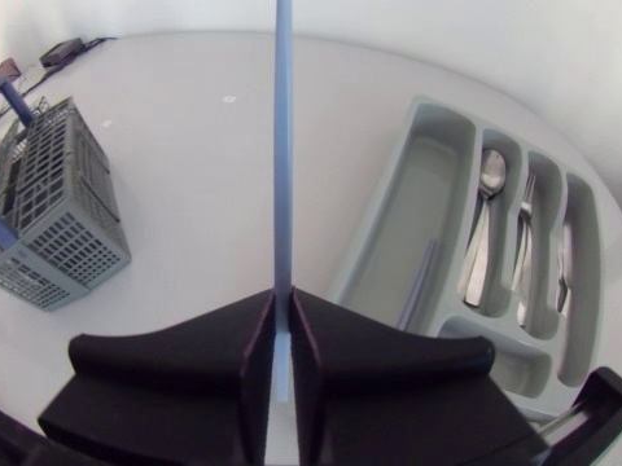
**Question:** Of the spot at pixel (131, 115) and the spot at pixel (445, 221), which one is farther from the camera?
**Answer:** The spot at pixel (131, 115), by depth.

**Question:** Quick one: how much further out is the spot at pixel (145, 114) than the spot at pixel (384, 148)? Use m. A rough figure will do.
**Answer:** Around 0.06 meters deeper.

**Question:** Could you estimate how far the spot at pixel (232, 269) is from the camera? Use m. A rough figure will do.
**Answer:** Roughly 0.27 meters from the viewpoint.

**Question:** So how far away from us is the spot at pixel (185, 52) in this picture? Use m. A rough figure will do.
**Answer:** About 0.52 meters.

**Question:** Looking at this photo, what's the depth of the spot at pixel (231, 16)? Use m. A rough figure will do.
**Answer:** That's 0.54 meters.

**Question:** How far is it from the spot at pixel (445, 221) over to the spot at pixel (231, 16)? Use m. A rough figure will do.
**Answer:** Best guess: 0.65 meters.

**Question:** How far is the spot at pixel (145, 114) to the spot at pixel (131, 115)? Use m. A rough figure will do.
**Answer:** Just about 0.03 meters.

